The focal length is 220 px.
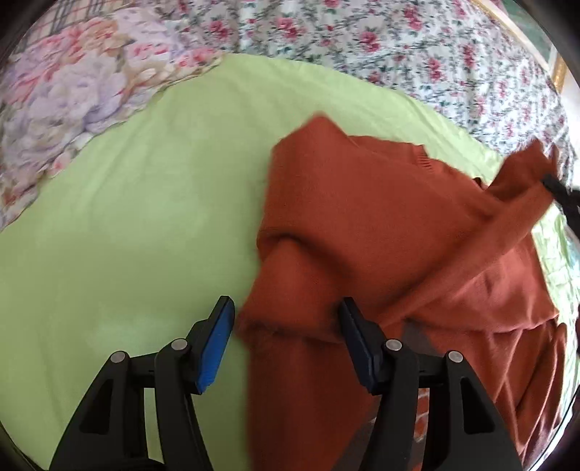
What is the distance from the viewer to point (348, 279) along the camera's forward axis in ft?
0.42

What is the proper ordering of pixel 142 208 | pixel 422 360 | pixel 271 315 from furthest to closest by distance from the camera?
1. pixel 142 208
2. pixel 271 315
3. pixel 422 360

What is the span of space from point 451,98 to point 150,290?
1.958ft

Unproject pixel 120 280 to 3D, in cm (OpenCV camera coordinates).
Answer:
(-12.7, 2.8, 13.5)

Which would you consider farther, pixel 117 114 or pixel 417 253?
pixel 117 114

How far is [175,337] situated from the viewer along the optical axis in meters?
0.12

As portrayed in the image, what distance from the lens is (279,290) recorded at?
0.12 metres

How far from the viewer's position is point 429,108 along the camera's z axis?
1.084 ft

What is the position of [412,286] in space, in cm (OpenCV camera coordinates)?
(8.5, 2.9, 13.2)

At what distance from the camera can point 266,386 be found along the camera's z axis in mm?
115

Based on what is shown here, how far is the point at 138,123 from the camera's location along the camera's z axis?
0.23 metres

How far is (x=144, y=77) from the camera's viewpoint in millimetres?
219

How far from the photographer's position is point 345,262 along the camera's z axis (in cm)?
12.7

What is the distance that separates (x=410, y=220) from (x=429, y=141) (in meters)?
0.27

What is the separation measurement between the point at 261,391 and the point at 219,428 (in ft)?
0.13

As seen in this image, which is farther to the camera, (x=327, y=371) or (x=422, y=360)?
(x=327, y=371)

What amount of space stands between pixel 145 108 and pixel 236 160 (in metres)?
0.19

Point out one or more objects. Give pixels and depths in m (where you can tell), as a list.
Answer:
- rust-orange knit sweater [381, 217]: 0.140 m
- floral bedspread [399, 47]
- light green sheet [127, 217]: 0.163 m
